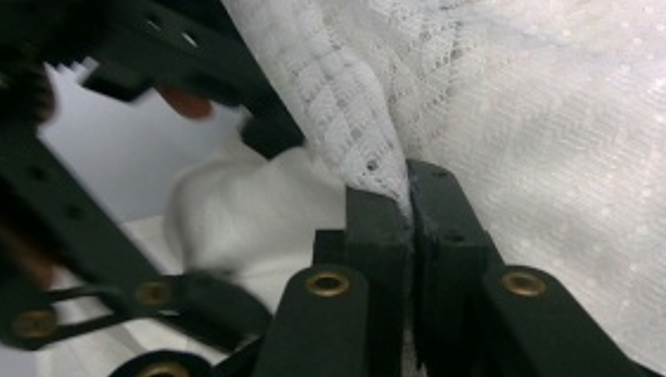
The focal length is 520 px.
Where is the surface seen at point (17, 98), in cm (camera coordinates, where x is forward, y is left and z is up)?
(9.9, 6.0, 1.7)

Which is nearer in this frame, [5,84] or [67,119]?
[5,84]

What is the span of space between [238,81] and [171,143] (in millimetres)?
107

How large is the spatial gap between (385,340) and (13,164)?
0.074 metres

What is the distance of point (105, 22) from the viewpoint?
12.7cm

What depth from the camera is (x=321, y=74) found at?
10.2 centimetres

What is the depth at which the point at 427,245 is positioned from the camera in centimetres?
8.0

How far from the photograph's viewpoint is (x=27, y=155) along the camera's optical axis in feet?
0.322

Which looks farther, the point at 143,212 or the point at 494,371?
the point at 143,212

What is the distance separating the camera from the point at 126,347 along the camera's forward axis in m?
0.209

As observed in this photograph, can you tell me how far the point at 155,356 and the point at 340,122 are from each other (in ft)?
0.181

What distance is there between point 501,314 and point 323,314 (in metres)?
0.023

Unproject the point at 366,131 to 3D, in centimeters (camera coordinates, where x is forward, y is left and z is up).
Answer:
(10.0, -0.7, 1.1)

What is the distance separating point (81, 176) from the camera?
24.1cm

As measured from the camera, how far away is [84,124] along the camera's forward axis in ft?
0.830

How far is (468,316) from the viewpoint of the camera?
0.258 feet

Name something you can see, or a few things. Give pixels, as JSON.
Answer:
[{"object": "mesh bag", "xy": [610, 88]}]

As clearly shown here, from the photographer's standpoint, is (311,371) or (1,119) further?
(1,119)
